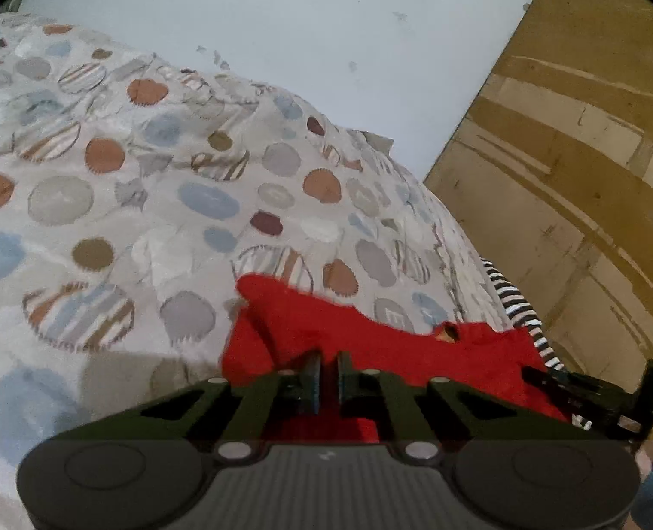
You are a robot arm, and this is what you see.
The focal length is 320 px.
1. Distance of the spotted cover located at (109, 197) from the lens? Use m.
Approx. 0.248 metres.
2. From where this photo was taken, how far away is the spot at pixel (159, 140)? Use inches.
Approx. 13.1 inches.
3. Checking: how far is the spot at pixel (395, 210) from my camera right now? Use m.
Approx. 0.549 metres.
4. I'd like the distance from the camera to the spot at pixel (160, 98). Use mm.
Approx. 335 millimetres.
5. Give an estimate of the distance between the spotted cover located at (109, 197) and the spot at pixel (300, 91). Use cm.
Approx. 112.8 centimetres.
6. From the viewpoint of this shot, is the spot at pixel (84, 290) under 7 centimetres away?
No.
